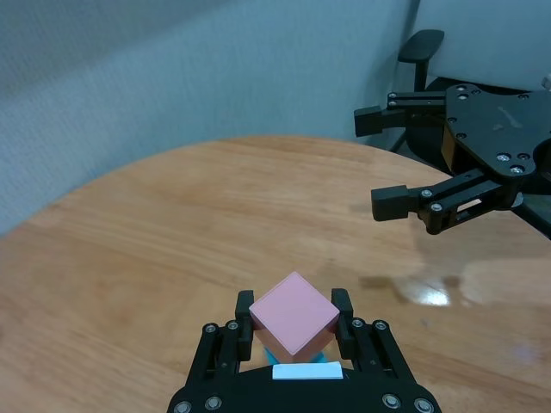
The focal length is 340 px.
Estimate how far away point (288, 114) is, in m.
0.747
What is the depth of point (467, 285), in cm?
27.0
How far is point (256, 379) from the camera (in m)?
0.111
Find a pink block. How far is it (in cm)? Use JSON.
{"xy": [293, 314], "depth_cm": 14.6}
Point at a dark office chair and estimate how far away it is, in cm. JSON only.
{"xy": [422, 47], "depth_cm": 96.4}
